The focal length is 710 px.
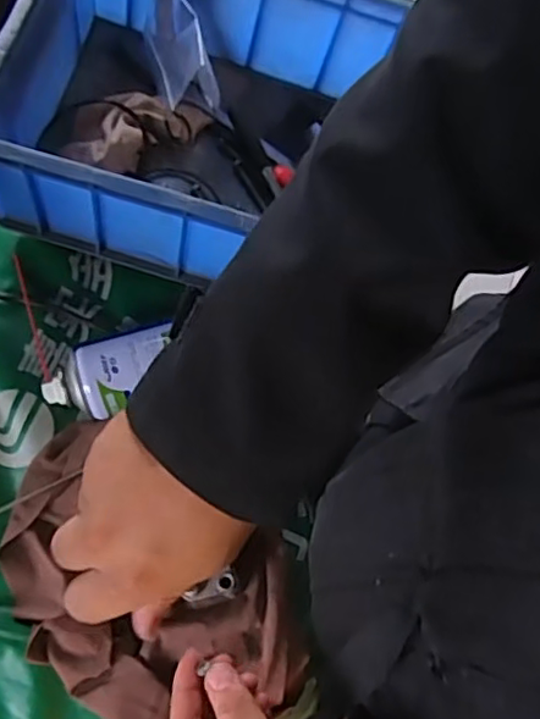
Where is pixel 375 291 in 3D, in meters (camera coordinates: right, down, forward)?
(0.040, -0.026, 0.278)

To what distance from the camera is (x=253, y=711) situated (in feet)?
1.339

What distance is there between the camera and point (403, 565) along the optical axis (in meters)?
0.401

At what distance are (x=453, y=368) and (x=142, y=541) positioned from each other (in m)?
0.239

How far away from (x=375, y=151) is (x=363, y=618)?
26.1 centimetres

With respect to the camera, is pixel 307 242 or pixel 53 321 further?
pixel 53 321

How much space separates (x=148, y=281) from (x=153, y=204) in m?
0.142

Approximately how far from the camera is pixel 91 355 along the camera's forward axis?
550mm

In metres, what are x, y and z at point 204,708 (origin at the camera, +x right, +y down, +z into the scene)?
(-0.040, 0.213, 0.424)

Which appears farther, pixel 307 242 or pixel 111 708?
pixel 111 708

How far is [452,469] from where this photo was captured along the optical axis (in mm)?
320

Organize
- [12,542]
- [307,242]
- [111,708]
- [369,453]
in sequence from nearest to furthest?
[307,242] < [369,453] < [111,708] < [12,542]

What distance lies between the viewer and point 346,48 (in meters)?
0.653

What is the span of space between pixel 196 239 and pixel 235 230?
2.18 inches

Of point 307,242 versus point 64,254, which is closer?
point 307,242

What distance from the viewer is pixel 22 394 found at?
0.577 m

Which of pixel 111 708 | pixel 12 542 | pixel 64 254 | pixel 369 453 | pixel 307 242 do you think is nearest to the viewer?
pixel 307 242

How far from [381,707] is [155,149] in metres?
0.486

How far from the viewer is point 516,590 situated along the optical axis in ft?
0.831

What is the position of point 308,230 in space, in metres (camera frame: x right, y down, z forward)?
(0.014, -0.050, 0.282)

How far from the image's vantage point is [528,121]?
0.276m

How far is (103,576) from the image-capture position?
0.302 meters

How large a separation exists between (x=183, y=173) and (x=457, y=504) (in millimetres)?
444
